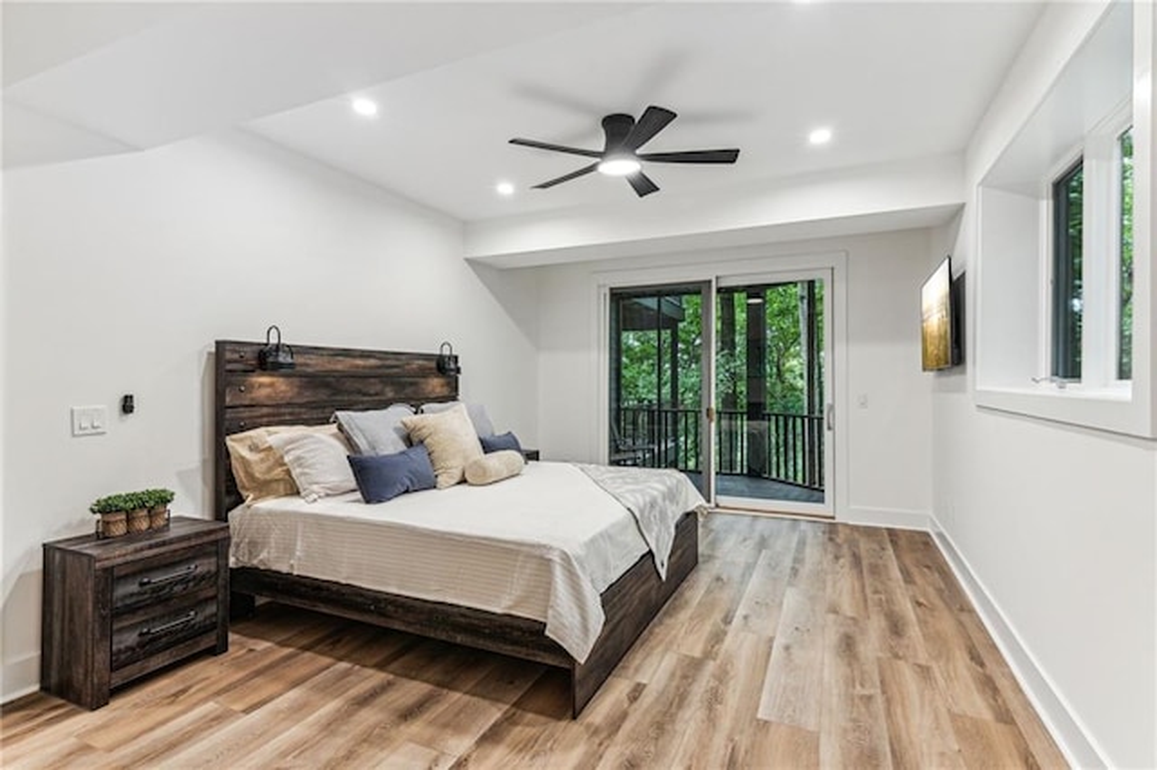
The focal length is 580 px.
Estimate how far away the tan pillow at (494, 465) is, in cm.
349.2
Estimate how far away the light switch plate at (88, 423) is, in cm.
255.7
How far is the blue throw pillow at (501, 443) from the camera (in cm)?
407.4
